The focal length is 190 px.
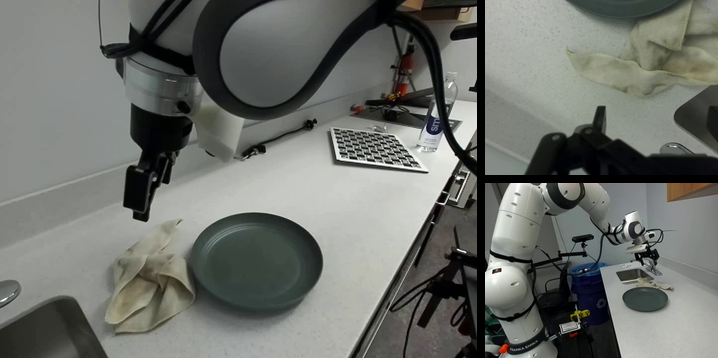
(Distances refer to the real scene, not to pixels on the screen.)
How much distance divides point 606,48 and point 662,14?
108 millimetres

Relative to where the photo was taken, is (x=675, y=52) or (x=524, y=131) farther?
(x=524, y=131)

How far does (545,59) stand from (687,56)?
0.249 m

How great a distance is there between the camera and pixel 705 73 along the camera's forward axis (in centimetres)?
28.2

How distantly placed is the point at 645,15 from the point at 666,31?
3.5 cm

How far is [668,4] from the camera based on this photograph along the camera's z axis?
23.7cm

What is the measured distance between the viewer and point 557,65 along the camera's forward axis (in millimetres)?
363

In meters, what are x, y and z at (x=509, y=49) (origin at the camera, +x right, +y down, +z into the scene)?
(-0.168, -0.070, 0.365)

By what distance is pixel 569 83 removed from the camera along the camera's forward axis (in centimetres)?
38.0

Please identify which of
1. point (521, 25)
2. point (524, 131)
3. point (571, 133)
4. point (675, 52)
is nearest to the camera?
point (675, 52)

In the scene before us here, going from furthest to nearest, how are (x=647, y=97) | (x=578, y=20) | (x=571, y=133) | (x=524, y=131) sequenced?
(x=571, y=133) > (x=524, y=131) > (x=647, y=97) > (x=578, y=20)

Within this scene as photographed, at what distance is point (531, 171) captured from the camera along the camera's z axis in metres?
0.087

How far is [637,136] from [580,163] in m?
0.335

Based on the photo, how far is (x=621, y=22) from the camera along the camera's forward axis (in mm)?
289

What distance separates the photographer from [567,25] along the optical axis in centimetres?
31.2

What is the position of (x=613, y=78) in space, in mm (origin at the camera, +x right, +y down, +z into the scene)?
(21, -16, 335)

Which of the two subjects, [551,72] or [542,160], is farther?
[551,72]

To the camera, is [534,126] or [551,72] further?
[534,126]

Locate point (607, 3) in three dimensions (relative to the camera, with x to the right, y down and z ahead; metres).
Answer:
(0.009, -0.116, 0.260)

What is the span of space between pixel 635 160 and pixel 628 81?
0.830 ft

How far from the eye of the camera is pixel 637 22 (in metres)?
0.280

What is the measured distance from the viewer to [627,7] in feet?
0.843

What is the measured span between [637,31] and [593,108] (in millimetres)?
200
